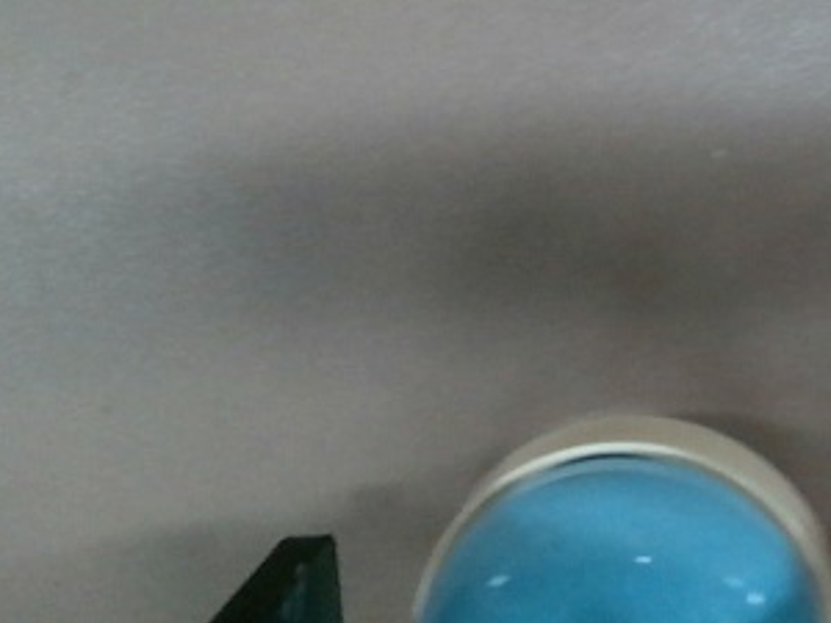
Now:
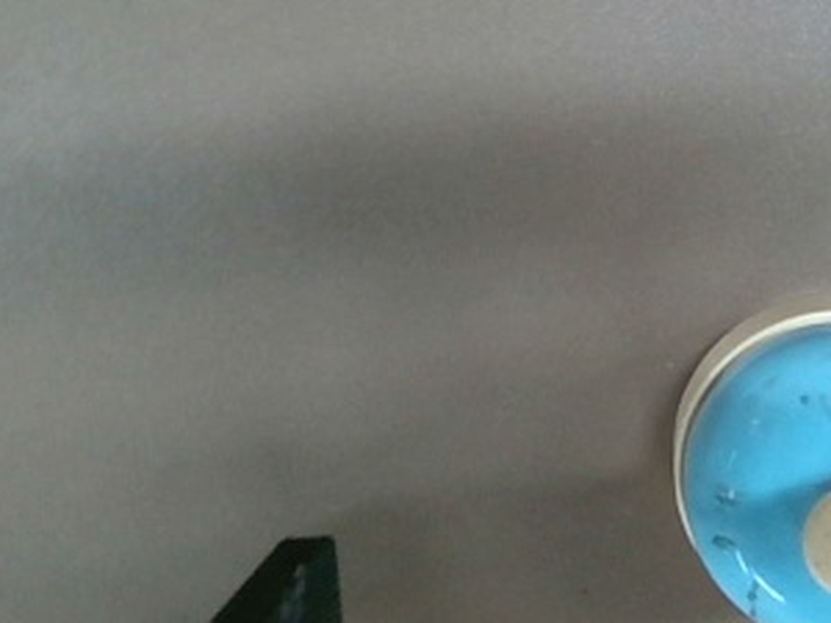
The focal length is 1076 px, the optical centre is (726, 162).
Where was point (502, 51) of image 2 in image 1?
out of view
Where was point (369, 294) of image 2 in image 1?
out of view
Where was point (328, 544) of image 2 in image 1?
on the gripper
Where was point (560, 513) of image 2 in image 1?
out of view
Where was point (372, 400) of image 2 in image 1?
out of view
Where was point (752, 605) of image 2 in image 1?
out of view
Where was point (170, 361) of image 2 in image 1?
out of view
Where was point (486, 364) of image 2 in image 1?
out of view
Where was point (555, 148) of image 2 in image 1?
out of view
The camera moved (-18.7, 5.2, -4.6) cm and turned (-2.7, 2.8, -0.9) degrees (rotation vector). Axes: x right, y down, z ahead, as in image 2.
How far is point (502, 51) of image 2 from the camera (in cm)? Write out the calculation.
In image 1: out of view, so can't triangulate
Depth: about 20.7 cm
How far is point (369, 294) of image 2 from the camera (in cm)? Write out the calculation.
In image 1: out of view, so can't triangulate
Depth: about 21.1 cm
